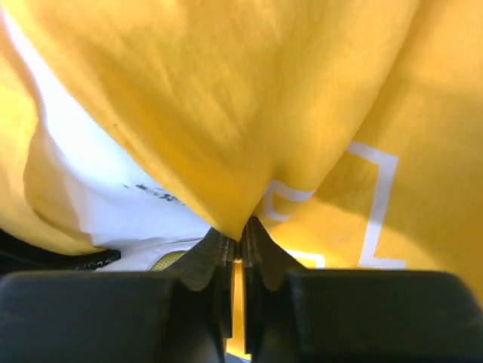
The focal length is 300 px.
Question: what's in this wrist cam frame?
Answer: A dark gripper is closed on or right up against bunched yellow cloth with white markings, with a white area showing on the left.

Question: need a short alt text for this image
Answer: Close-up of black gripper fingers at a fold of yellow fabric with white markings.

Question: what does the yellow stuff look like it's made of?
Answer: Soft fabric

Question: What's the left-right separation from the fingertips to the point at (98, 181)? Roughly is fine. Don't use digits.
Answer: left: six centimetres

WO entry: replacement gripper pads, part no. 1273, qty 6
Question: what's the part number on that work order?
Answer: 1273

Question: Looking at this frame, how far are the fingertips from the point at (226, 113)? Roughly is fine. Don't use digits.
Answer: six centimetres

